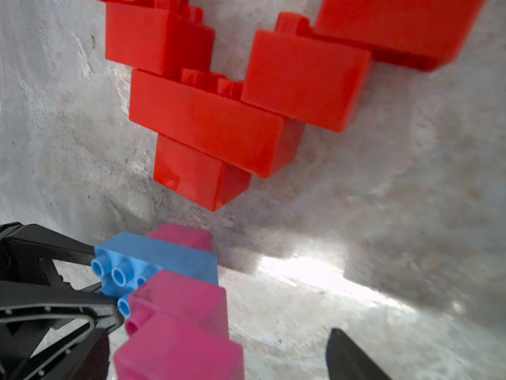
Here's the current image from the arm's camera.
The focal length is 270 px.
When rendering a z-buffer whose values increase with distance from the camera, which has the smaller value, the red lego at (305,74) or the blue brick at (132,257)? The red lego.
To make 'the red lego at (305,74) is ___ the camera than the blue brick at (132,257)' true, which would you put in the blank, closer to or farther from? Closer to.
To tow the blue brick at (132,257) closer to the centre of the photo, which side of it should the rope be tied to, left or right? Right.
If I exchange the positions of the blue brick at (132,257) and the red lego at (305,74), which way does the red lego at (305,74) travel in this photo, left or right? Left.
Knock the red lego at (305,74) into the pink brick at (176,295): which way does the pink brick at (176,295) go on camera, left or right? Left.
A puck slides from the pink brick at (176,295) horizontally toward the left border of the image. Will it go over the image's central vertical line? No.
